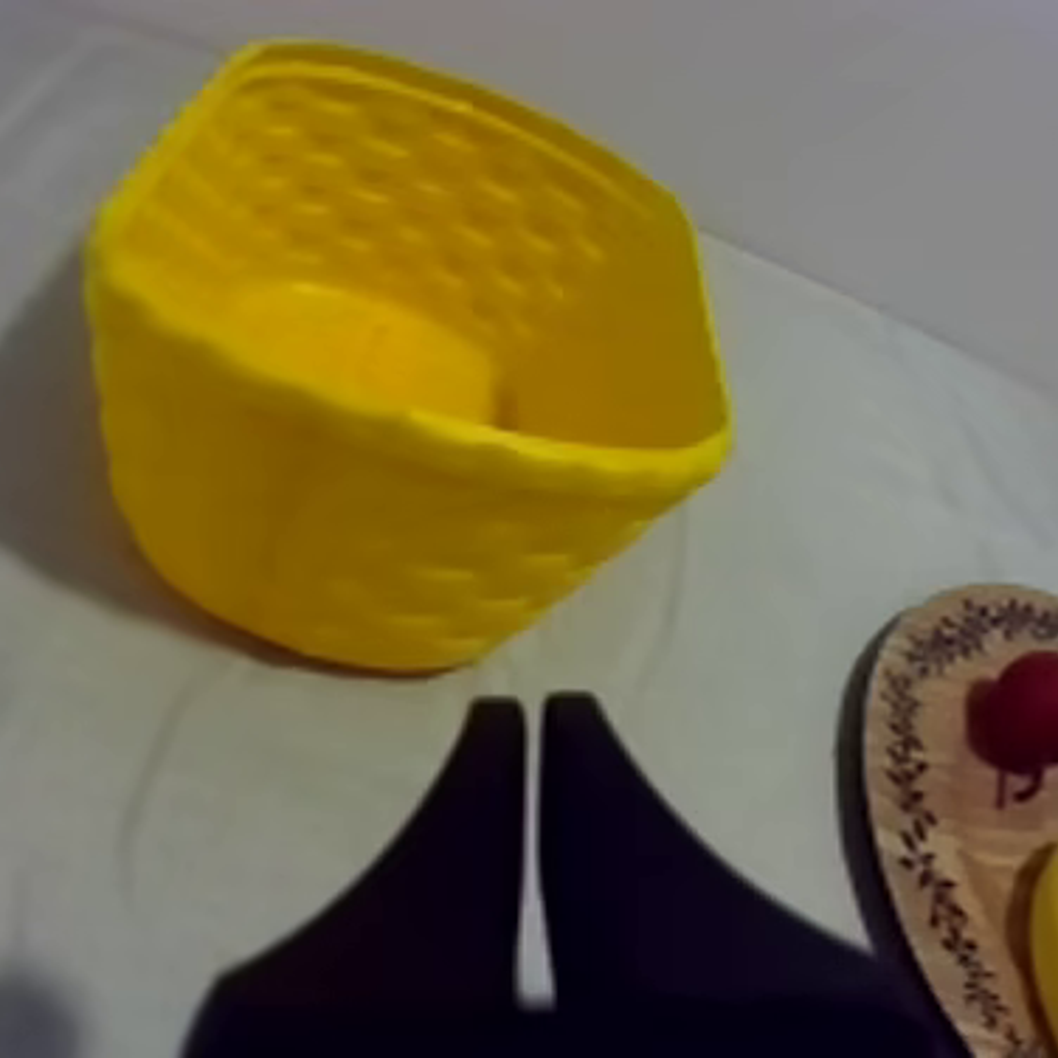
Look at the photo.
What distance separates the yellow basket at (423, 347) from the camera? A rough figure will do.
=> approximately 0.48 m
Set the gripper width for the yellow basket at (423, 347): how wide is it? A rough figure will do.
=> approximately 0.18 m
